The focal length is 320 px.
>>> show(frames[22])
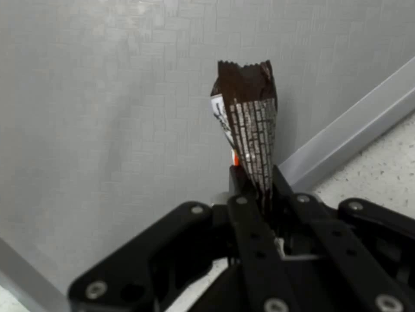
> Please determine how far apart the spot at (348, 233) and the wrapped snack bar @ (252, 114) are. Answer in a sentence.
The spot at (348, 233) and the wrapped snack bar @ (252, 114) sit about 6.5 centimeters from each other.
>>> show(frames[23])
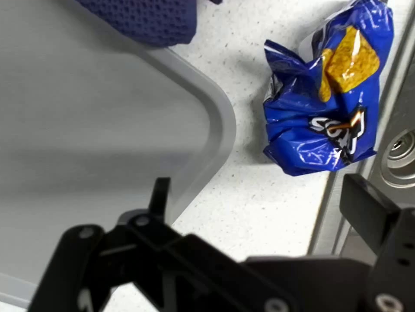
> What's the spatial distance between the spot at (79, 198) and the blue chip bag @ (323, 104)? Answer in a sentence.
The actual distance between the spot at (79, 198) and the blue chip bag @ (323, 104) is close to 22.7 centimeters.
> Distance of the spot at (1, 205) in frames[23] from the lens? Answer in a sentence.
Measured from the camera, the spot at (1, 205) in frames[23] is 28.4 centimeters away.
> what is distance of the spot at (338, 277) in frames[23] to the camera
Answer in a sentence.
The spot at (338, 277) in frames[23] appears at a camera distance of 8.7 centimeters.
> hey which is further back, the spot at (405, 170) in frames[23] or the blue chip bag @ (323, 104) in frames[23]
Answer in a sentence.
Between the spot at (405, 170) in frames[23] and the blue chip bag @ (323, 104) in frames[23], the more distant from the lens is the spot at (405, 170) in frames[23].
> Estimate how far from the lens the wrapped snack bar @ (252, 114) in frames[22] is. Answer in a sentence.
In camera coordinates, the wrapped snack bar @ (252, 114) in frames[22] has a depth of 14.1 centimeters.
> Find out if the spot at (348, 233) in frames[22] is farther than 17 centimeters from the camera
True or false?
False.
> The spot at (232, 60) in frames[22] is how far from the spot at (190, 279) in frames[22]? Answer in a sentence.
The spot at (190, 279) in frames[22] and the spot at (232, 60) in frames[22] sit about 14.0 centimeters from each other.
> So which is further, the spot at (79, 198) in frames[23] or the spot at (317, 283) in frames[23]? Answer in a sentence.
Of the pair the spot at (79, 198) in frames[23] and the spot at (317, 283) in frames[23], the one farther out is the spot at (79, 198) in frames[23].
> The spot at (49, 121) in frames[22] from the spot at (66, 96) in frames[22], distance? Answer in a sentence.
The real-world distance between the spot at (49, 121) in frames[22] and the spot at (66, 96) in frames[22] is approximately 2.4 centimeters.
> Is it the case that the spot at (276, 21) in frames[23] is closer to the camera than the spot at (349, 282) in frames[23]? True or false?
False.
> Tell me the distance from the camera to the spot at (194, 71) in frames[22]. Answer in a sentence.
The estimated depth of the spot at (194, 71) in frames[22] from the camera is 20.9 centimeters.
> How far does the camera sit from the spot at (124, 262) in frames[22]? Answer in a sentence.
The depth at the spot at (124, 262) in frames[22] is 9.3 centimeters.
